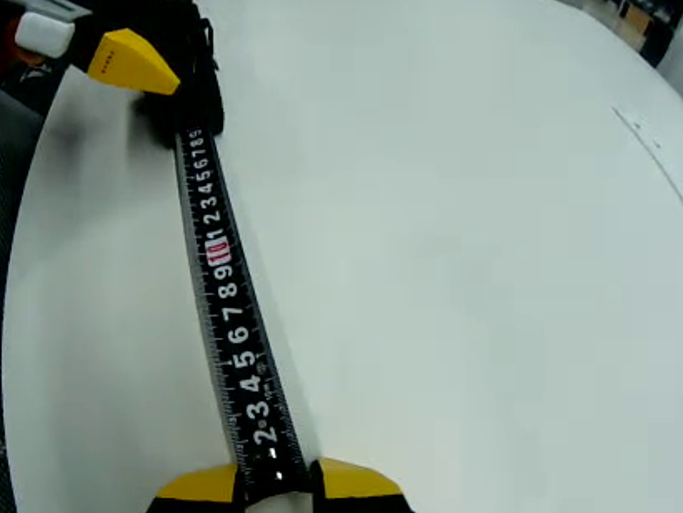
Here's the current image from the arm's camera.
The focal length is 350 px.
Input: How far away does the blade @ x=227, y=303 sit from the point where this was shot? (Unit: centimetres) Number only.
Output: 14.0
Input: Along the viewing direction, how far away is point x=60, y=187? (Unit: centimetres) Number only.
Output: 18.3
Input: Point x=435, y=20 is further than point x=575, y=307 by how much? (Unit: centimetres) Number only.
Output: 16.8
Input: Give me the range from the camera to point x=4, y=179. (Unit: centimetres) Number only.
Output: 18.1
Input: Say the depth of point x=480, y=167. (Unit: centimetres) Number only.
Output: 20.5
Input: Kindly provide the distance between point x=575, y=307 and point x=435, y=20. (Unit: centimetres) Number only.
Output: 34.0
